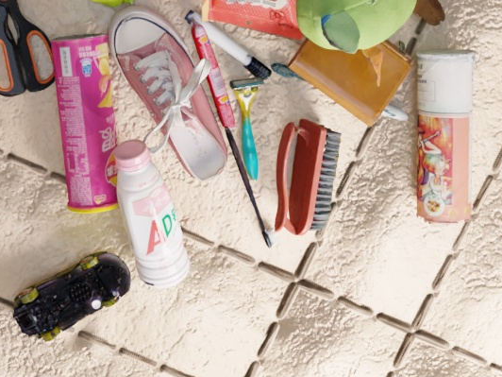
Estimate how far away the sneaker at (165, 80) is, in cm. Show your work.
Opposite edges: (119, 10), (221, 170)
Physical span across the view ≈ 22.9 cm
Span in pixels = sqrt((221 - 119)^2 + (170 - 10)^2) = 190 px
Focal length ≈ 870 px
Depth = focal length * physical span / span in pixels = 870 * 22.9 / 190 = 104.9 cm
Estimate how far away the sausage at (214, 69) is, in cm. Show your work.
Opposite edges: (196, 22), (231, 129)
Physical span across the view ≈ 14.1 cm
Span in pixels = sqrt((231 - 196)^2 + (129 - 22)^2) = 113 px
Depth = focal length * physical span / span in pixels = 870 * 14.1 / 113 = 108.6 cm
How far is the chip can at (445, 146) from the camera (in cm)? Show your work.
Opposite edges: (445, 51), (445, 222)
Physical span across the view ≈ 21.6 cm
Span in pixels = 222 - 51 = 171 px
Depth = focal length * physical span / span in pixels = 870 * 21.6 / 171 = 109.9 cm
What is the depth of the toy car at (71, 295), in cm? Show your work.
Opposite edges: (18, 326), (126, 264)
Physical span across the view ≈ 15.6 cm
Span in pixels = sqrt((126 - 18)^2 + (326 - 264)^2) = 125 px
Depth = focal length * physical span / span in pixels = 870 * 15.6 / 125 = 108.6 cm
